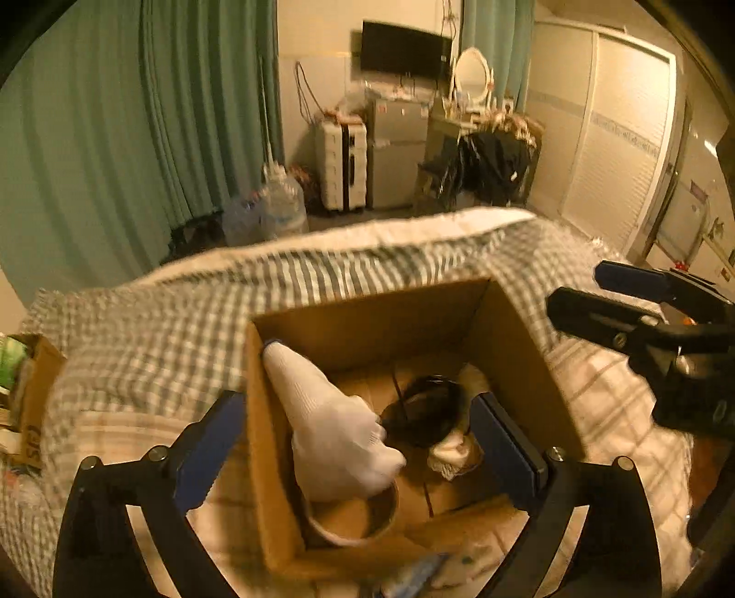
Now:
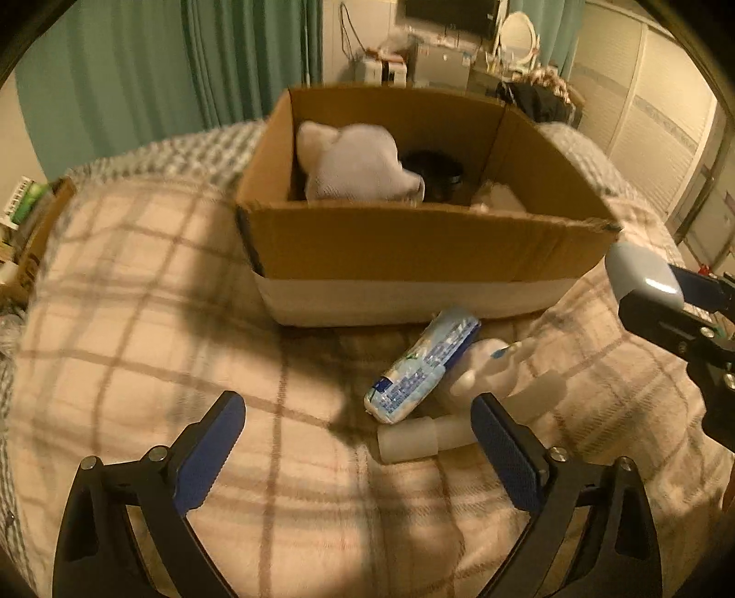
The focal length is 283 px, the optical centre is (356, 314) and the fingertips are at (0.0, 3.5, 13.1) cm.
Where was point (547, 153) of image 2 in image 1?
[525, 345]
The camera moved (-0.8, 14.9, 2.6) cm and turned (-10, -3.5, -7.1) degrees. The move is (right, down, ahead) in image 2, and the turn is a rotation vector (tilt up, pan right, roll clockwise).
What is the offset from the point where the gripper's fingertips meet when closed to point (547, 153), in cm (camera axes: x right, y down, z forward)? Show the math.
In image 1: (525, 345)
Lens distortion: too large to triangulate
Estimated depth ~ 16.3 cm
Right of the camera ~ 15.5 cm
Down from the camera ~ -13.1 cm
From the fingertips = (right, down, depth) - fingertips = (15.5, -13.1, 16.3) - (0.0, 3.5, 13.1) = (15.5, -16.6, 3.2) cm
If I closed now, would that point be between the fingertips? no
